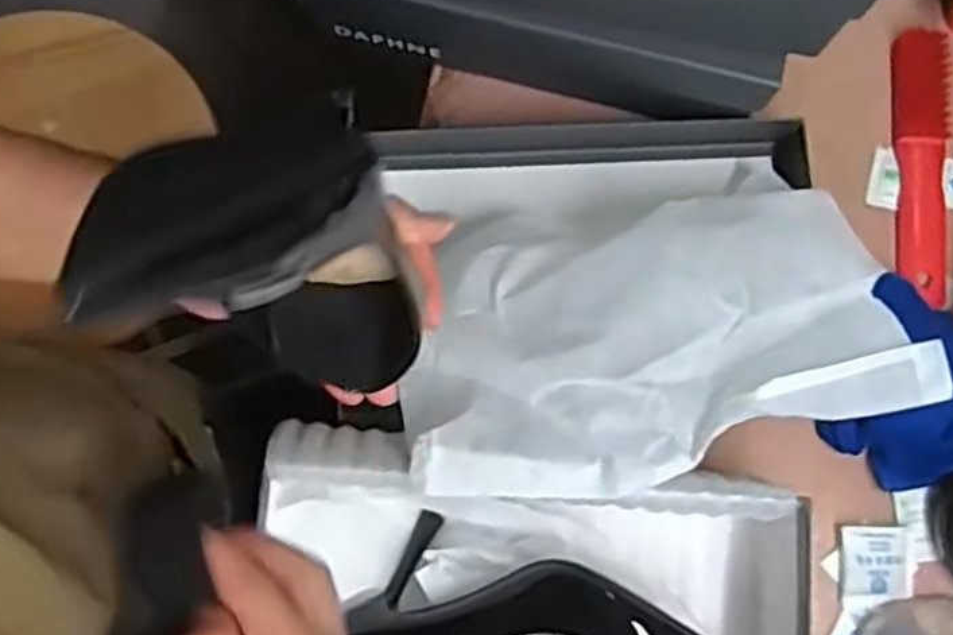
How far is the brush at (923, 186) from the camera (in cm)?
62.5
